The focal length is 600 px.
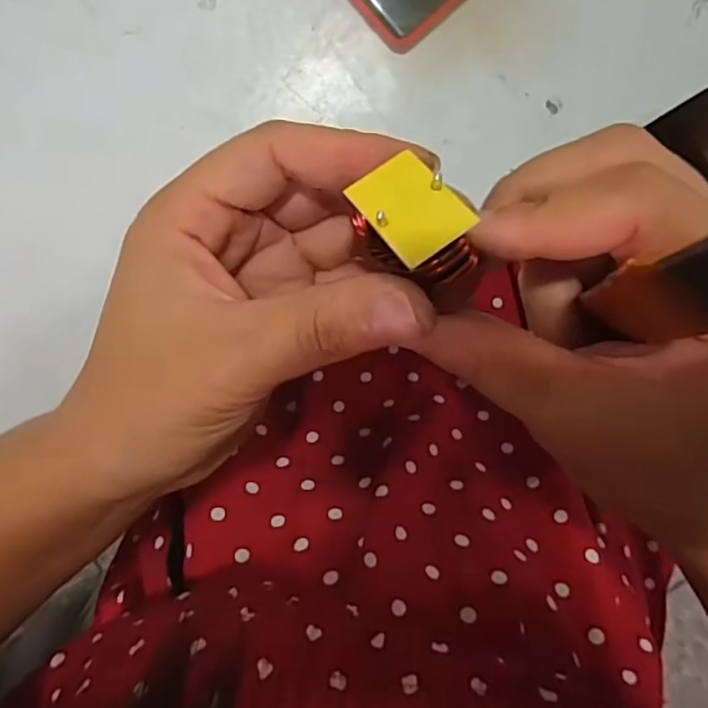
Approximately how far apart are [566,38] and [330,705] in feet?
0.976

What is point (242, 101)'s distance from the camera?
27.7 centimetres

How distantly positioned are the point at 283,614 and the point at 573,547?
191mm

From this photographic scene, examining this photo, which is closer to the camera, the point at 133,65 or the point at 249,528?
the point at 133,65

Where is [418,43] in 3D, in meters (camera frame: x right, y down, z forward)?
(0.032, -0.154, 0.271)

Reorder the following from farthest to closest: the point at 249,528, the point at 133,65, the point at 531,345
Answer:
the point at 249,528 > the point at 133,65 > the point at 531,345

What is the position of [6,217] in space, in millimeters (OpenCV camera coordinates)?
(-175, -69, 280)

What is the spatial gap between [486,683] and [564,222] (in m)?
0.197

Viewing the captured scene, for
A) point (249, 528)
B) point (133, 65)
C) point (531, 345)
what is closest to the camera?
point (531, 345)

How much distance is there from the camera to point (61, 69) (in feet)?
0.877

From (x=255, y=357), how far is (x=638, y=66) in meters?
0.253

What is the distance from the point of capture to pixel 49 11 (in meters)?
0.261

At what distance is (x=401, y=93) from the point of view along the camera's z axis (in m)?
0.278

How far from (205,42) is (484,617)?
1.033ft

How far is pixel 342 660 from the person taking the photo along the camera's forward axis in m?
0.253

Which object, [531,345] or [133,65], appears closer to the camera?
[531,345]

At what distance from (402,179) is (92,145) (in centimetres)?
21.4

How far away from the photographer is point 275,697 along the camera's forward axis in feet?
0.755

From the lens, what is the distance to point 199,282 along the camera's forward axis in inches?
6.11

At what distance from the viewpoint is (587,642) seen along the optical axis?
35.3 cm

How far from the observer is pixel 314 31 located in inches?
10.63

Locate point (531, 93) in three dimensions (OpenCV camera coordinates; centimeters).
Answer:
(8.7, -13.0, 28.0)
